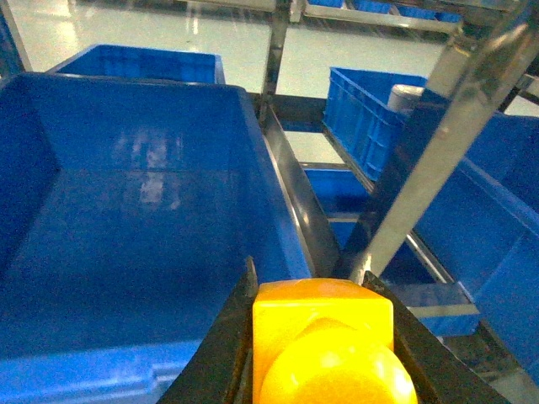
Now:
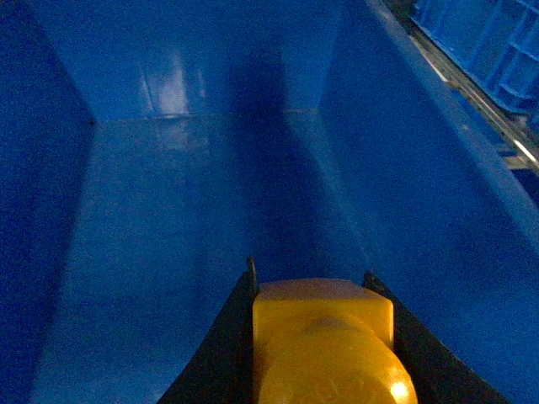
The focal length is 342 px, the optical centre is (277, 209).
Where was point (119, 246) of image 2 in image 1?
[59, 245]
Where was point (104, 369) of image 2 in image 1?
[28, 318]
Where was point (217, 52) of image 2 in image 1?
[152, 127]
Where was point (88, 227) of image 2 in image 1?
[38, 233]
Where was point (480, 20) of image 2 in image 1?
[354, 122]
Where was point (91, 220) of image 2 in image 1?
[42, 229]
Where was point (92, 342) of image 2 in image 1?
[24, 302]
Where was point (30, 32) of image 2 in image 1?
[26, 107]
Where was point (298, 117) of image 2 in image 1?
[211, 175]
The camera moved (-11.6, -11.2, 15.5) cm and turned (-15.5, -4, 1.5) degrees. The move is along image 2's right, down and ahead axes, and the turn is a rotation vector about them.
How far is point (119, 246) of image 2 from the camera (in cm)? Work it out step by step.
Same point in image 1: (59, 245)
Lens distortion: small
Without the rotation = (59, 245) rotated by (15.5, 4, -1.5) degrees = (90, 157)
Parallax in y = 157 - 246 = -89 px
Pixels from centre = 157 - 209 = -52 px
Depth = (focal length × move down - pixels from centre × move ahead) / parallax = (342 × (-11.2) - (-52) × 15.5) / (-89) = (-3830.4 - (-806)) / (-89) = -3024.4 / (-89) = 34.0 cm
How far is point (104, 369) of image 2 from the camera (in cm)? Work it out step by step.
Same point in image 1: (28, 318)
Lens distortion: small
Without the rotation = (28, 318) rotated by (15.5, 4, -1.5) degrees = (75, 225)
Parallax in y = 225 - 369 = -144 px
Pixels from centre = 225 - 209 = 16 px
Depth = (focal length × move down - pixels from centre × move ahead) / parallax = (342 × (-11.2) - 16 × 15.5) / (-144) = (-3830.4 - 248) / (-144) = -4078.4 / (-144) = 28.3 cm
